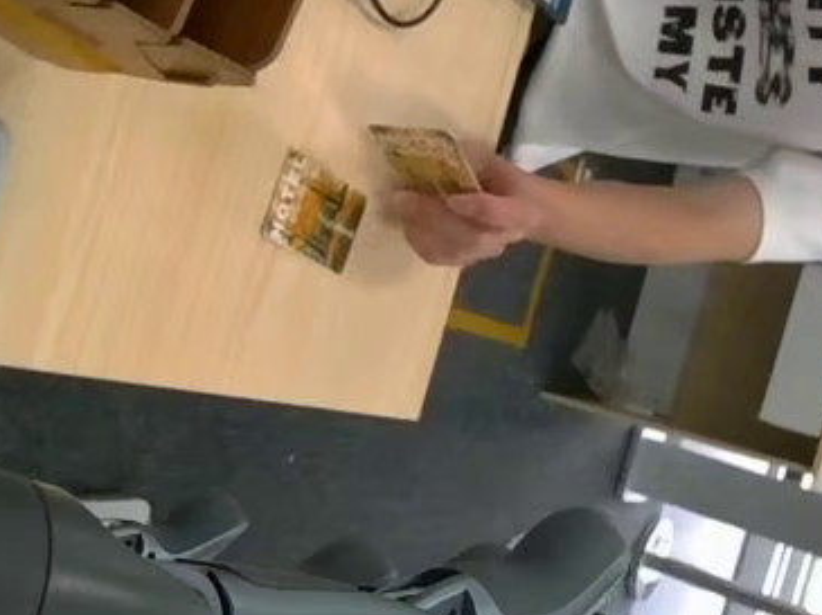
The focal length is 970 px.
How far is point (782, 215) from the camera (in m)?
0.820
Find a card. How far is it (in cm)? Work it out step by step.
Location: (314, 212)
Opposite edges: (297, 251), (333, 173)
Apparent size = sqrt((333 - 297)^2 + (251 - 173)^2) = 86 px
Real size ≈ 5.3 cm
Distance from the camera = focal length * real size / apparent size = 970 * 5.3 / 86 = 59.8 cm
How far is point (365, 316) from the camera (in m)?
0.649
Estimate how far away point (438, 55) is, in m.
0.651
